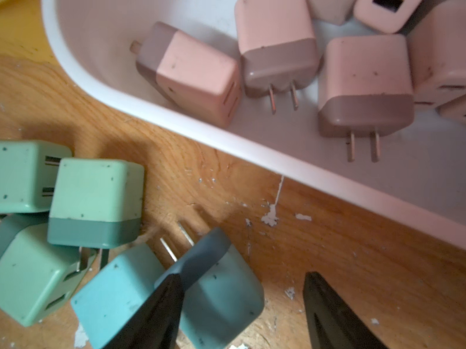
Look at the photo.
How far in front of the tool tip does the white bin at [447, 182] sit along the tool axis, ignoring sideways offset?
42 mm
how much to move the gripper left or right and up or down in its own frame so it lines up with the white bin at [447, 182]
123 mm right, 29 mm up
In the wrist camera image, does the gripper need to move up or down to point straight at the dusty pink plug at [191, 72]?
Up
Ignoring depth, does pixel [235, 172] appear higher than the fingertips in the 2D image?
Yes
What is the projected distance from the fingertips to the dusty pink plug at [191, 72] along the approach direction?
38 mm
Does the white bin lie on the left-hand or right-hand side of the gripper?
Right
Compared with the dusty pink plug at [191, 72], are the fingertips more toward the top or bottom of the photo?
Bottom
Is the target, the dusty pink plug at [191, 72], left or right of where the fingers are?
Left
